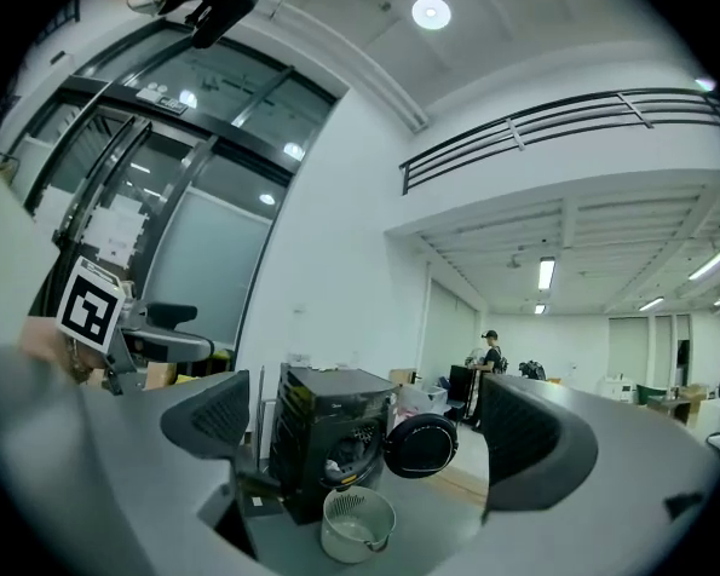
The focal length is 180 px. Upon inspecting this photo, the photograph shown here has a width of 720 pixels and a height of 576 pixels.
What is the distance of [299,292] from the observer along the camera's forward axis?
1.47 meters

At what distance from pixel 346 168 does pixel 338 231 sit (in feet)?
2.68

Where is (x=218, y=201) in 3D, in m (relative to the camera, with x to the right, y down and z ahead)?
(-1.301, -0.799, 1.334)

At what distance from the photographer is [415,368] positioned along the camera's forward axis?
2518mm

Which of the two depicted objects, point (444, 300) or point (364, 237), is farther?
point (444, 300)

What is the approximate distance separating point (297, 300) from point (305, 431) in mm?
1000

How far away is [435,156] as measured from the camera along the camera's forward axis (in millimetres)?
1984

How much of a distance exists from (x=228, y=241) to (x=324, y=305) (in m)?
1.06

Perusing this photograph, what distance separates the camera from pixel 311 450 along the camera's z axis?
0.62 metres

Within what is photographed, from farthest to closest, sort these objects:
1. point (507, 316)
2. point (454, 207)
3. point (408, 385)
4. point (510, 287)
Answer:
1. point (507, 316)
2. point (510, 287)
3. point (408, 385)
4. point (454, 207)

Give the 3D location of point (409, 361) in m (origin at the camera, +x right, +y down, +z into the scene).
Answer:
(0.712, 1.050, 2.455)

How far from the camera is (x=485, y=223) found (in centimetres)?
190.8

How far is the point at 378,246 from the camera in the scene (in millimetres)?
2129

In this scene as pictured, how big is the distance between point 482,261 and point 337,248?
2607 mm

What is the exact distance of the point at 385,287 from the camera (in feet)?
7.14

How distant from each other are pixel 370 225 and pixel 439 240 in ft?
3.95

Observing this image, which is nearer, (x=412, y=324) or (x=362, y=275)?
(x=362, y=275)

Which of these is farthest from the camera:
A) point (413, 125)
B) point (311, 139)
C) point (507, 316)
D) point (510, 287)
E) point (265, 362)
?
point (507, 316)

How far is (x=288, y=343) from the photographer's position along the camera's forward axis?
4.555 ft

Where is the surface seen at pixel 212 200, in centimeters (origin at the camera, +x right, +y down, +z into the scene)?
(-134.3, -80.3, 129.6)

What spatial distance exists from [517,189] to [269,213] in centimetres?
224.0

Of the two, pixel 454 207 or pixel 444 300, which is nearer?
pixel 454 207

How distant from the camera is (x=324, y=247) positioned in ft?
5.42
